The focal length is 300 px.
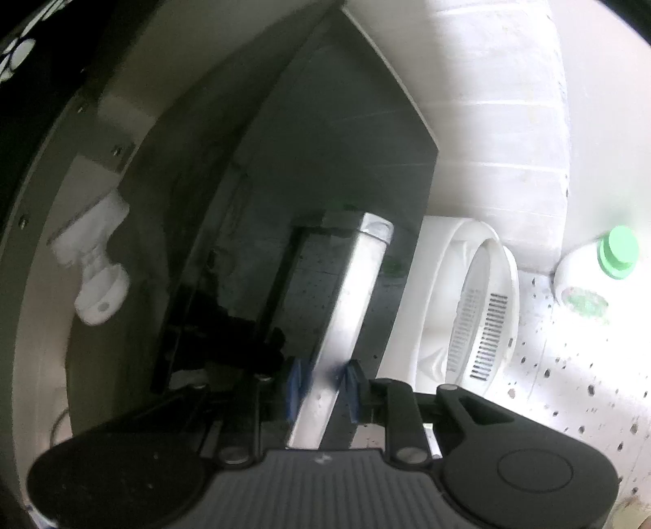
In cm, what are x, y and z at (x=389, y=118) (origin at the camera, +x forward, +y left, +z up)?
(19.6, -4.6, 13.1)

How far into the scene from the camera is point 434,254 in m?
0.313

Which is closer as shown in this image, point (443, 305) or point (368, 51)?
point (368, 51)

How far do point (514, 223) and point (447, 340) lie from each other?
0.236 m

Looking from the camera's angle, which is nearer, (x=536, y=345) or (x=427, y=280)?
(x=427, y=280)

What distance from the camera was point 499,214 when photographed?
38.0 centimetres

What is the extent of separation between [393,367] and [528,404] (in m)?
0.364

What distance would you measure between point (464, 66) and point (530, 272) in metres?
0.473

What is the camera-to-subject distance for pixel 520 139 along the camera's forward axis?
227mm

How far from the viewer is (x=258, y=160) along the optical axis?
0.132 metres

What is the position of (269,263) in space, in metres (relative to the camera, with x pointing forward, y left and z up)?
(0.139, 0.027, 0.014)

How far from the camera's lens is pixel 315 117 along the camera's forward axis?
14.9 cm

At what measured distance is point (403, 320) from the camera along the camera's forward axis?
1.003 ft

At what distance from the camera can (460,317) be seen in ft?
1.422

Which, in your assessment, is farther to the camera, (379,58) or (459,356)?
(459,356)

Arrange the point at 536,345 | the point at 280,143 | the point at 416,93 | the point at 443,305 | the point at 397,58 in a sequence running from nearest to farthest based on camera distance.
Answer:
the point at 280,143
the point at 397,58
the point at 416,93
the point at 443,305
the point at 536,345

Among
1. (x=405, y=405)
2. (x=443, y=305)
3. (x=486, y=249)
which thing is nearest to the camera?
(x=405, y=405)

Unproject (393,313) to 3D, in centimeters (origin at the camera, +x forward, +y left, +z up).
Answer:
(24.0, -5.2, -1.6)

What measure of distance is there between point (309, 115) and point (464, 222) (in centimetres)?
27.0

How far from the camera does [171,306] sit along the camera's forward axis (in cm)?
11.6

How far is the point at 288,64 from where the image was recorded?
5.05 inches

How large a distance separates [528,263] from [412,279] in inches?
13.49

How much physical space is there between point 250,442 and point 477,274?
44.0 centimetres
